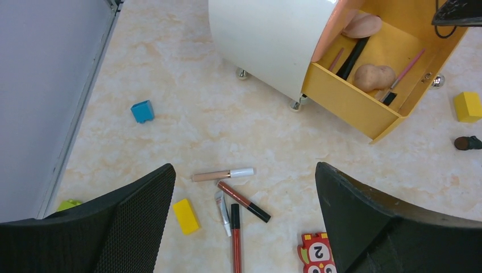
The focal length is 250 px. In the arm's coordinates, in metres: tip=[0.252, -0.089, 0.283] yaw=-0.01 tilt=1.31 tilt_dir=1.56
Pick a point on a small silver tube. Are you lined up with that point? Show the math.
Small silver tube: at (222, 211)
Where the gripper would land if it went straight down: (248, 219)
Error right in the image ~ -0.041 m
Error up in the image ~ 0.011 m
Image right, in the arm's axes = (cos(yaw), sin(yaw)) = (cos(-0.01), sin(-0.01)) = (1.000, -0.010)
Image up, in the arm's axes = (-sin(yaw), cos(yaw)) = (0.010, 1.000)
Move = error right * image right + error up * image up = -0.041 * (1.000, -0.010) + 0.011 * (0.010, 1.000) = (-0.041, 0.011) m
New position = tip + move = (0.252, -0.089) + (-0.041, 0.011) = (0.211, -0.078) m
Length of the move = sqrt((-0.041)**2 + 0.011**2) = 0.042 m
Lined up (within 0.02 m)? 0.042 >= 0.02, so no
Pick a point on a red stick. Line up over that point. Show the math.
Red stick: at (235, 244)
Where the gripper would land if it went straight down: (248, 219)
Error right in the image ~ -0.020 m
Error up in the image ~ -0.037 m
Image right, in the arm's axes = (cos(yaw), sin(yaw)) = (cos(-0.01), sin(-0.01)) = (1.000, -0.010)
Image up, in the arm's axes = (-sin(yaw), cos(yaw)) = (0.010, 1.000)
Move = error right * image right + error up * image up = -0.020 * (1.000, -0.010) + (-0.037) * (0.010, 1.000) = (-0.020, -0.037) m
New position = tip + move = (0.252, -0.089) + (-0.020, -0.037) = (0.232, -0.126) m
Length of the move = sqrt((-0.020)**2 + (-0.037)**2) = 0.042 m
Lined up before moving (within 0.02 m)? 0.042 >= 0.02, so no
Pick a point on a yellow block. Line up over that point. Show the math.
Yellow block: at (187, 215)
Where the gripper would land if it went straight down: (248, 219)
Error right in the image ~ -0.093 m
Error up in the image ~ 0.003 m
Image right, in the arm's axes = (cos(yaw), sin(yaw)) = (cos(-0.01), sin(-0.01)) = (1.000, -0.010)
Image up, in the arm's axes = (-sin(yaw), cos(yaw)) = (0.010, 1.000)
Move = error right * image right + error up * image up = -0.093 * (1.000, -0.010) + 0.003 * (0.010, 1.000) = (-0.093, 0.004) m
New position = tip + move = (0.252, -0.089) + (-0.093, 0.004) = (0.159, -0.085) m
Length of the move = sqrt((-0.093)**2 + 0.004**2) = 0.093 m
Lined up before moving (within 0.02 m)? 0.093 >= 0.02, so no
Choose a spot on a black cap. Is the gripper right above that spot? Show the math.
Black cap: at (259, 212)
Where the gripper would land if it went straight down: (248, 219)
Error right in the image ~ 0.018 m
Error up in the image ~ 0.009 m
Image right, in the arm's axes = (cos(yaw), sin(yaw)) = (cos(-0.01), sin(-0.01)) = (1.000, -0.010)
Image up, in the arm's axes = (-sin(yaw), cos(yaw)) = (0.010, 1.000)
Move = error right * image right + error up * image up = 0.018 * (1.000, -0.010) + 0.009 * (0.010, 1.000) = (0.018, 0.009) m
New position = tip + move = (0.252, -0.089) + (0.018, 0.009) = (0.270, -0.080) m
Length of the move = sqrt(0.018**2 + 0.009**2) = 0.02012 m
Lined up (within 0.02 m)? 0.02012 >= 0.02, so no
